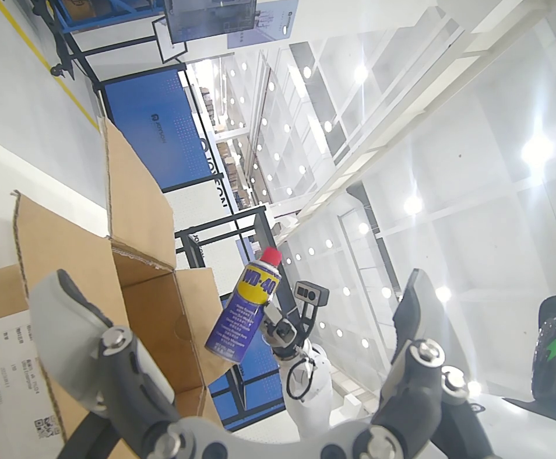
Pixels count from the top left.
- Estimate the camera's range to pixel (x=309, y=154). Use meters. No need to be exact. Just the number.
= 6.4
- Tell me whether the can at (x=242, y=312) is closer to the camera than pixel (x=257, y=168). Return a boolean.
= true
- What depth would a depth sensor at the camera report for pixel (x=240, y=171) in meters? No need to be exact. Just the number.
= 6.4
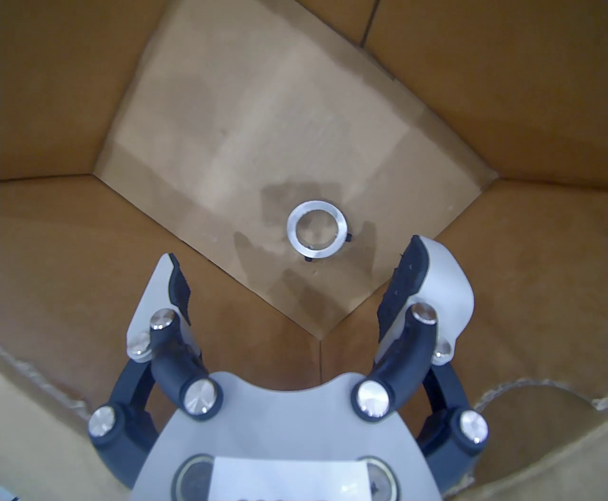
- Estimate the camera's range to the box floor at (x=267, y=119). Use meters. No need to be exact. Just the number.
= 0.2
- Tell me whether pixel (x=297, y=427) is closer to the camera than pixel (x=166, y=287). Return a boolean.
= true
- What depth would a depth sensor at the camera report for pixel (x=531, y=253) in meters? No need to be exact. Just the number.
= 0.1
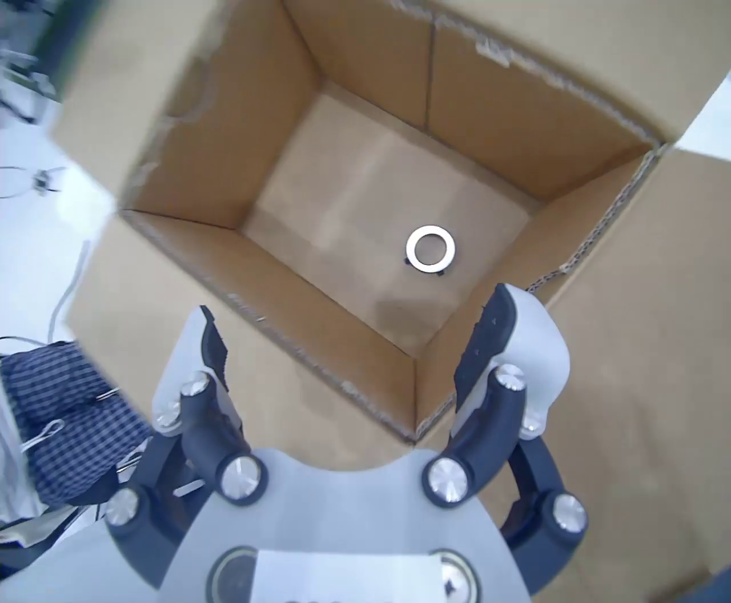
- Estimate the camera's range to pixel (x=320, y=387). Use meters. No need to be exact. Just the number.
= 0.2
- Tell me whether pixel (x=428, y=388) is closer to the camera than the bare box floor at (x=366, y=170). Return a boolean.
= true
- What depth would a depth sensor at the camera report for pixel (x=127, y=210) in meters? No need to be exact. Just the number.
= 0.2
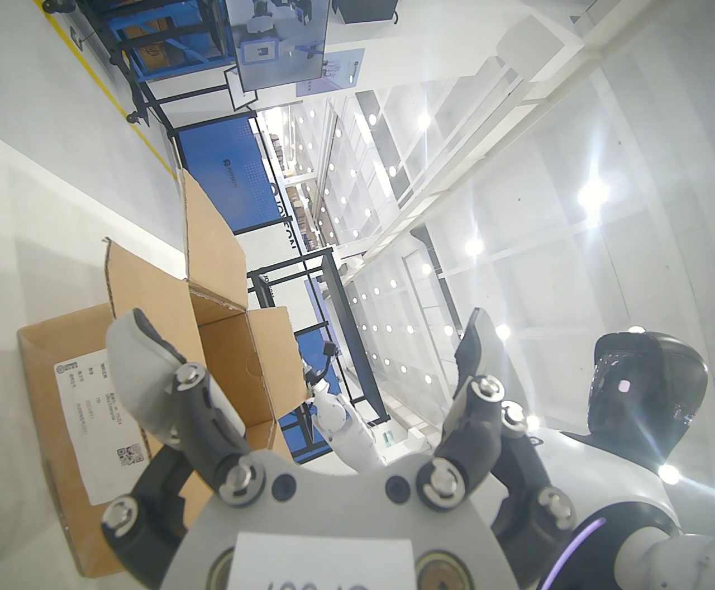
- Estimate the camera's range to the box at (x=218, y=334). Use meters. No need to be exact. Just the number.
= 0.5
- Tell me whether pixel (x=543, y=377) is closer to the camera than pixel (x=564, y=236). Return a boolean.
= false
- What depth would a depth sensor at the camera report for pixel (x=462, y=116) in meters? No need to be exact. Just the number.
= 4.3
